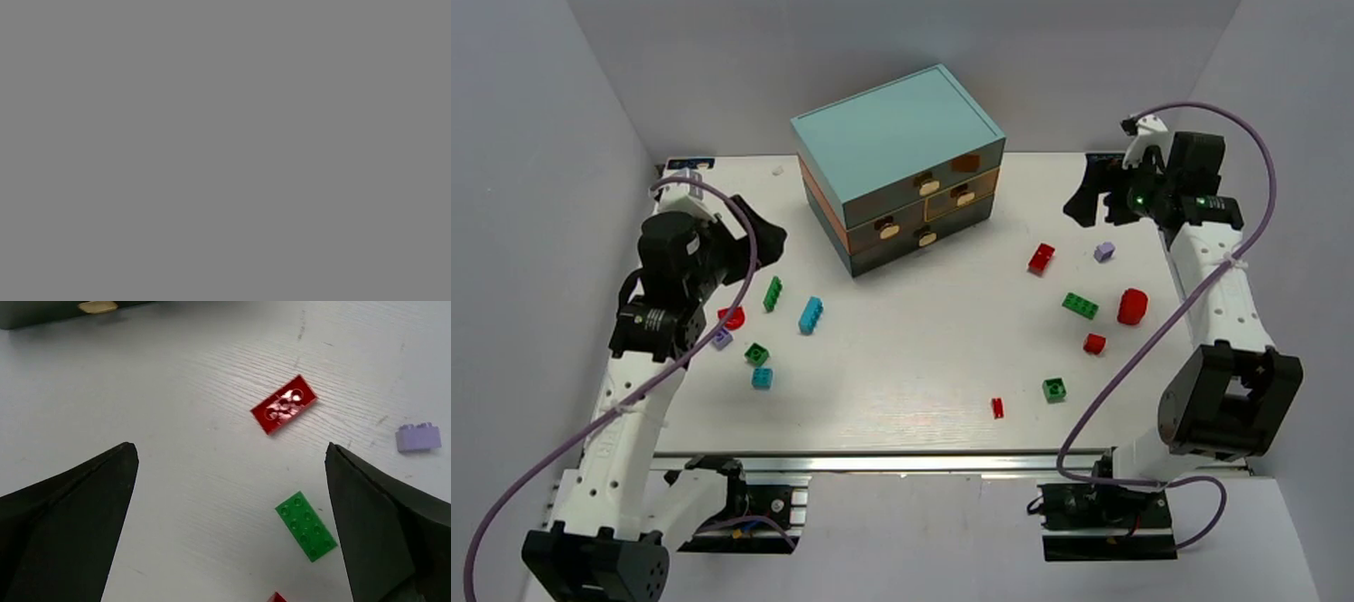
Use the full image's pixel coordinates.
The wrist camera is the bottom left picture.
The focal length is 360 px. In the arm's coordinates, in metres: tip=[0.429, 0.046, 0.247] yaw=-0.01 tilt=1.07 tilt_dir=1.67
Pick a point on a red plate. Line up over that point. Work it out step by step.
Red plate: pixel (282, 406)
Where the gripper would land: (283, 465)
Offset right in the picture ≈ 0.001 m
Offset up in the picture ≈ 0.059 m
Picture right, in the arm's axes = (cos(yaw), sin(yaw)) = (cos(-0.01), sin(-0.01)) = (1.000, -0.010)
Picture up, in the arm's axes = (-sin(yaw), cos(yaw)) = (0.010, 1.000)
Move = offset right · picture right + offset up · picture up = 0.001 · (1.000, -0.010) + 0.059 · (0.010, 1.000) = (0.002, 0.059) m
Goal = tip + move = (0.429, 0.046) + (0.002, 0.059) = (0.431, 0.105) m
Length of the move = √(0.002² + 0.059²) = 0.059 m
Lined up already (within 0.02 m)? 0.059 ≥ 0.02, so no
